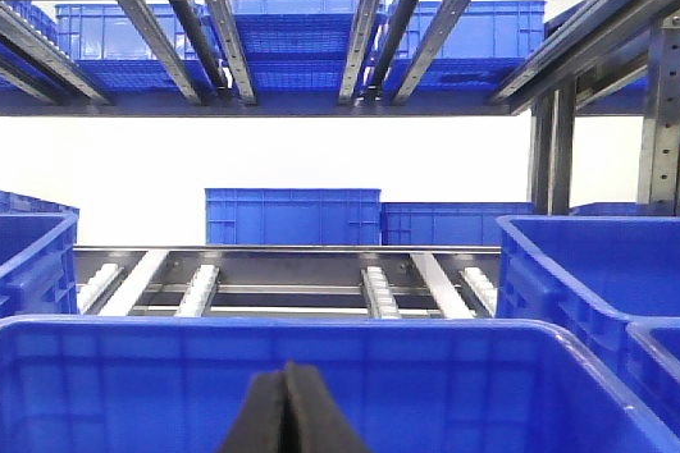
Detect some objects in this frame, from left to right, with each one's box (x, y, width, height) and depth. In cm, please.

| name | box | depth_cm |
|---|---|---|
| blue plastic bin | [56, 4, 141, 56] | 154.2 |
| metal shelving rack | [77, 247, 422, 72] | 109.7 |
| blue plastic bin | [206, 188, 174, 58] | 133.3 |
| blue plastic bin | [382, 202, 151, 44] | 151.9 |
| blue plastic bin | [384, 0, 160, 91] | 141.7 |

